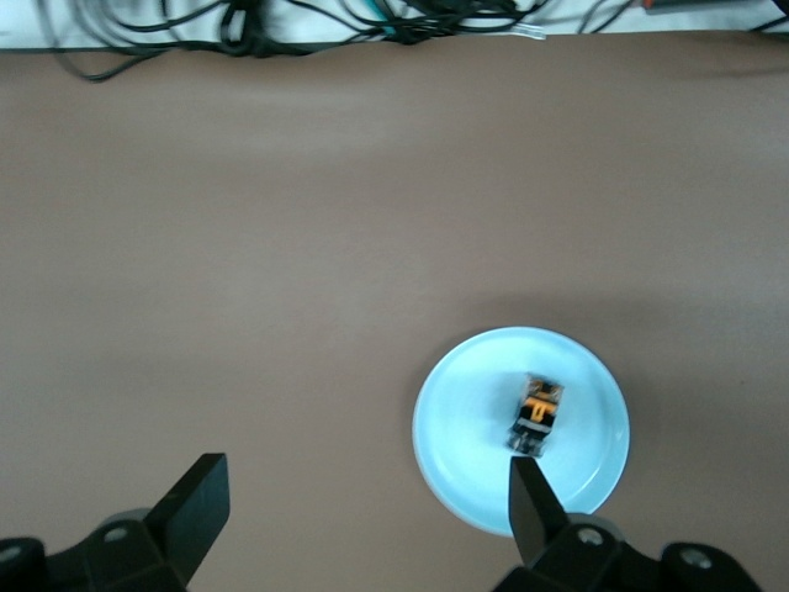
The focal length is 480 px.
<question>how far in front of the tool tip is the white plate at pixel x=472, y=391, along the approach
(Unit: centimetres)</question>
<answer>26.7 centimetres.</answer>
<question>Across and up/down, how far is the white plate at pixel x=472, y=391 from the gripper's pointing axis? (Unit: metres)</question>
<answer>0.077 metres to the right, 0.043 metres down.</answer>
